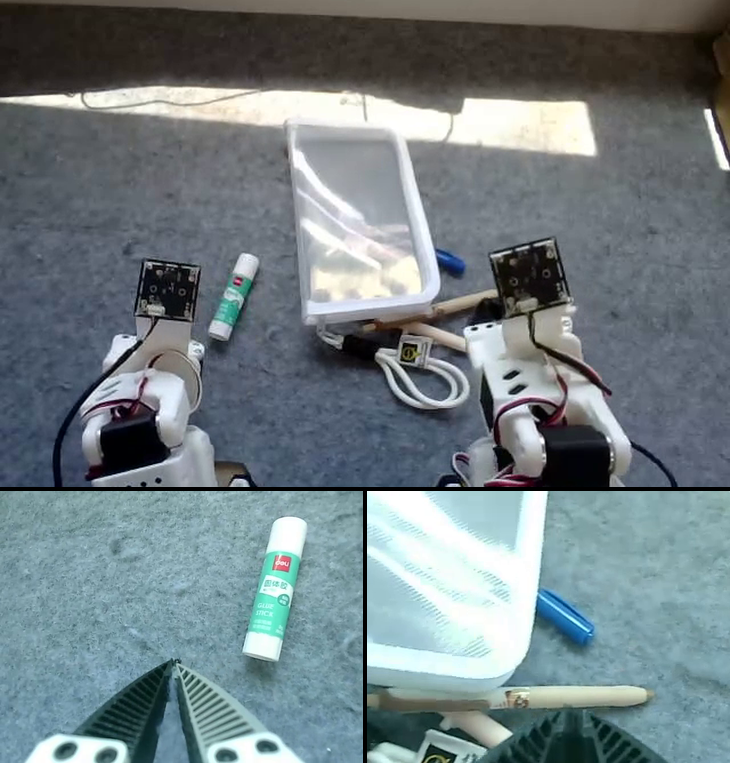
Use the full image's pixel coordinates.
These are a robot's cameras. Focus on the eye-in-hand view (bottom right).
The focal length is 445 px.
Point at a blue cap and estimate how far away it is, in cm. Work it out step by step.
Pixel: (566, 615)
Endpoints: (555, 628), (572, 607)
Apparent size = √((572 - 555)² + (628 - 607)²) = 27 px
Actual size ≈ 1.5 cm
Depth = focal length · actual size / apparent size = 445 · 1.5 / 27 = 24.7 cm
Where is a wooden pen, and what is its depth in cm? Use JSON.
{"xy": [516, 699], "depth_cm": 21.5}
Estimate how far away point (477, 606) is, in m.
0.242
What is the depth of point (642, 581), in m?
0.273
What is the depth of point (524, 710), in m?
0.230
